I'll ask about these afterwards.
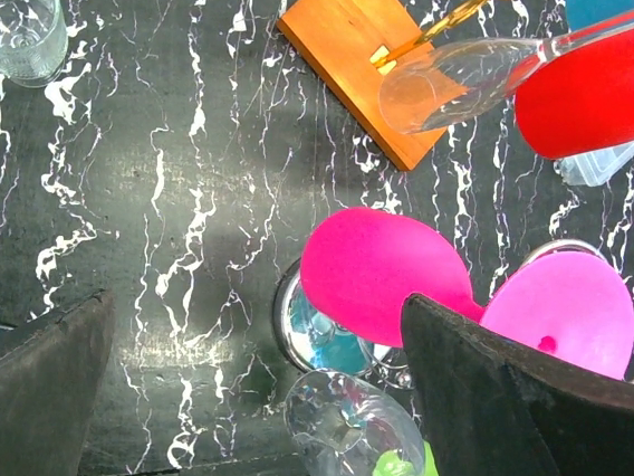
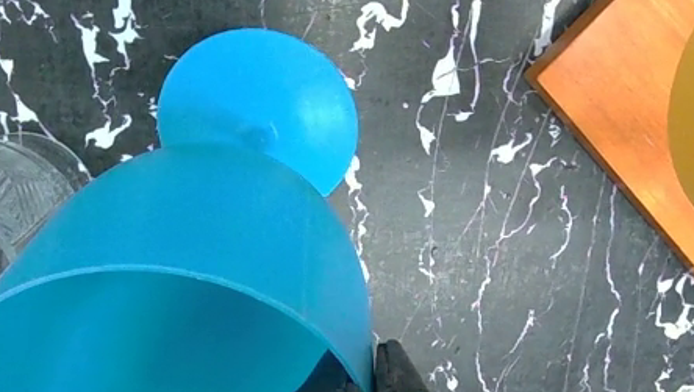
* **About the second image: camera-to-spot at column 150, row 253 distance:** 10.2 cm.
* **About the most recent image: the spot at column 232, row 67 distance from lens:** 26.2 cm.
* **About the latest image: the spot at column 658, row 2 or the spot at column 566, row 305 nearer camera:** The spot at column 658, row 2.
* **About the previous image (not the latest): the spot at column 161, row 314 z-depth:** 45.4 cm.
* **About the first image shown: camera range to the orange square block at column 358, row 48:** 51.3 cm.
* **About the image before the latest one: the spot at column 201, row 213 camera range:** 46.8 cm.
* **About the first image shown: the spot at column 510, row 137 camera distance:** 62.8 cm.
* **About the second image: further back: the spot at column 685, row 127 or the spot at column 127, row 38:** The spot at column 127, row 38.
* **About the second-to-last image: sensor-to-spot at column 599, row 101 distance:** 34.1 cm.
